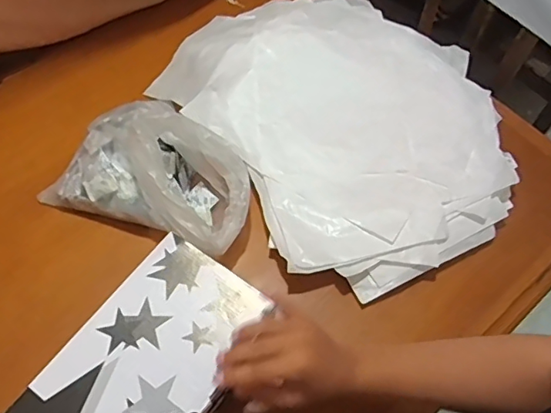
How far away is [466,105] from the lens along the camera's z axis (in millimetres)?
769

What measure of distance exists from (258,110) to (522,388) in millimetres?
491

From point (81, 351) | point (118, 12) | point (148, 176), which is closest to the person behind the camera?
point (81, 351)

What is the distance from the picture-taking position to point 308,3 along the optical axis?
34.38 inches

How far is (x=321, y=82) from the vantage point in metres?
0.773

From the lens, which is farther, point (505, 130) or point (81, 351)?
point (505, 130)

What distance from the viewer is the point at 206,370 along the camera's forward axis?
498 mm

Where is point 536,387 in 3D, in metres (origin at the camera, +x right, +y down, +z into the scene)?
(0.209, 0.145, 0.411)

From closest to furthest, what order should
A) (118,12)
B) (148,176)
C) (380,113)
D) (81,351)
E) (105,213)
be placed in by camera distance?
(81,351) < (148,176) < (105,213) < (380,113) < (118,12)

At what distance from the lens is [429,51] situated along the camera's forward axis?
82.5 cm

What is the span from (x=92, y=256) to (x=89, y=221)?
50mm

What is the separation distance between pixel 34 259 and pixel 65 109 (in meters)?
0.240

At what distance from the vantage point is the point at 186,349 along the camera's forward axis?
0.508 m

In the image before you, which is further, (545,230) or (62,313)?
(545,230)

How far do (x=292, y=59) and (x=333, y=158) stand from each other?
0.588ft

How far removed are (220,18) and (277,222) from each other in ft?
1.353

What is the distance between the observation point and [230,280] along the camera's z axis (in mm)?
543

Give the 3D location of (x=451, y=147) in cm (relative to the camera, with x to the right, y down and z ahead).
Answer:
(24.6, -8.3, 72.0)

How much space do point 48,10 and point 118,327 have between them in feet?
1.767

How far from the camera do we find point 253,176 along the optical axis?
0.699 m

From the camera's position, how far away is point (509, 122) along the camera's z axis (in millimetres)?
774

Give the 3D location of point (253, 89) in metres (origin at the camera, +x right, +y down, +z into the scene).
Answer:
(-0.033, -0.172, 0.758)

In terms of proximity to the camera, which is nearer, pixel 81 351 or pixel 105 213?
pixel 81 351
